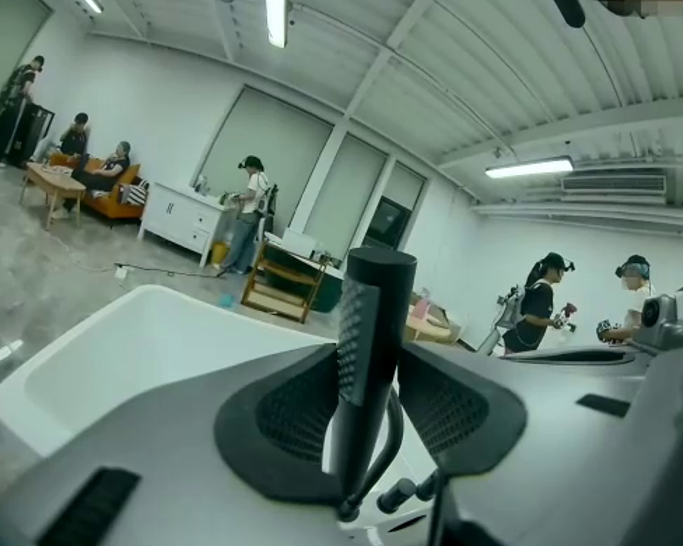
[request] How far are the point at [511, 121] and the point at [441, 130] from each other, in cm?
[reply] 98.9 cm
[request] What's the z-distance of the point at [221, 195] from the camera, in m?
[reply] 2.509 m
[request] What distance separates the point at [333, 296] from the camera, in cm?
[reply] 270.8 cm
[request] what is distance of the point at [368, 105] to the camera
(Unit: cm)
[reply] 237.5 cm
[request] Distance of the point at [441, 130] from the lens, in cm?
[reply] 228.3 cm
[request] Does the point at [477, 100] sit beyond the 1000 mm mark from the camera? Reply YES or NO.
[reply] YES
